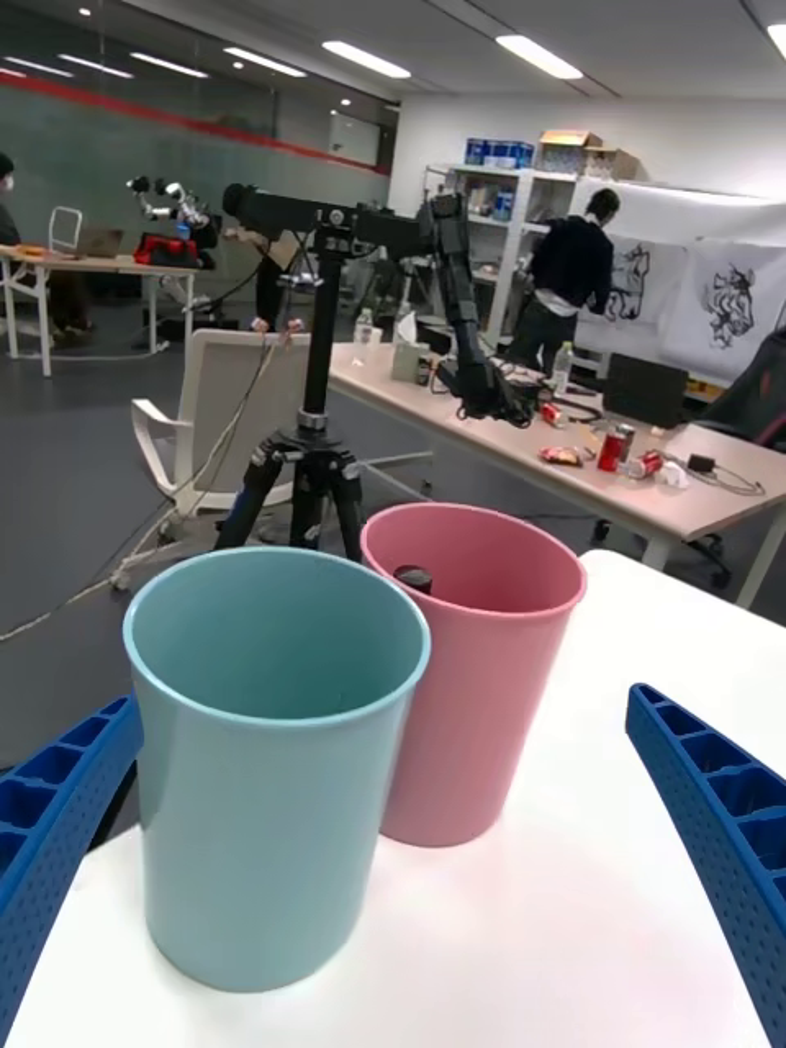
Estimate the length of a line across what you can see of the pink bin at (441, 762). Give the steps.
Actual size ≈ 25.7 cm
Opposite edges: (470, 507), (492, 824)
Apparent size = √((492 − 470)² + (824 − 507)²) = 318 px
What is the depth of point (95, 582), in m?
2.21
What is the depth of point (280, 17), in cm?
589.4
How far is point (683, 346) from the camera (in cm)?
570.7
